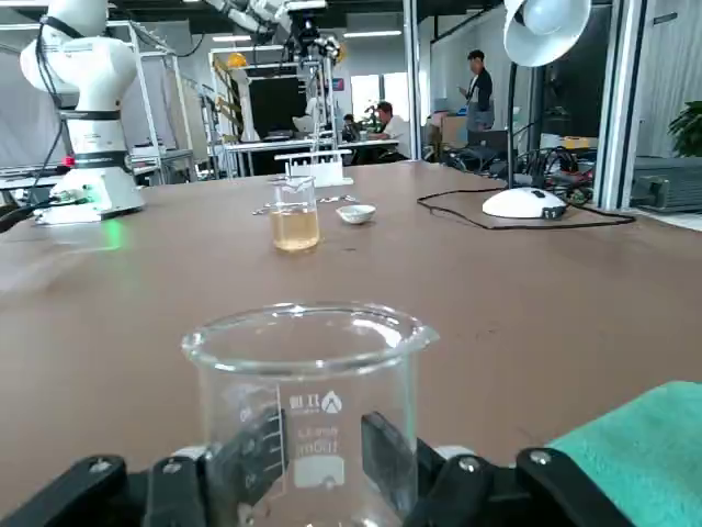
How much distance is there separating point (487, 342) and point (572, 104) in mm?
1235

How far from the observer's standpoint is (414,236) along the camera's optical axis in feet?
2.139

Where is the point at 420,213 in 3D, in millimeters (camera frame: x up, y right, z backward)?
(98, 129, -805)

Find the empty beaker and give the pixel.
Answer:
(306, 406)

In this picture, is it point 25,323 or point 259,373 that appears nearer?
point 259,373

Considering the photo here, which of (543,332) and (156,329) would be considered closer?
(543,332)

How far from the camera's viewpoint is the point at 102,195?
0.999m

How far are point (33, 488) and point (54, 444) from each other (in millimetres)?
35

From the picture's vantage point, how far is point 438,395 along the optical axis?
274mm

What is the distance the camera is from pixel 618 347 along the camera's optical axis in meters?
0.312

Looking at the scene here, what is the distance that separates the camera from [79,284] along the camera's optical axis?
1.790ft

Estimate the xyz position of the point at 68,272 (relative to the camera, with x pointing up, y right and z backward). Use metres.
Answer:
(-0.011, -0.406, -0.603)

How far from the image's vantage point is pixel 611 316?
1.179 feet

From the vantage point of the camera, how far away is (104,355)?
35.9cm

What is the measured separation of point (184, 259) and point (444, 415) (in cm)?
48.7

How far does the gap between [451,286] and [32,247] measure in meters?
0.770

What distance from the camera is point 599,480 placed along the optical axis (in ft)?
0.616

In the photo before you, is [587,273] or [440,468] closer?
[440,468]
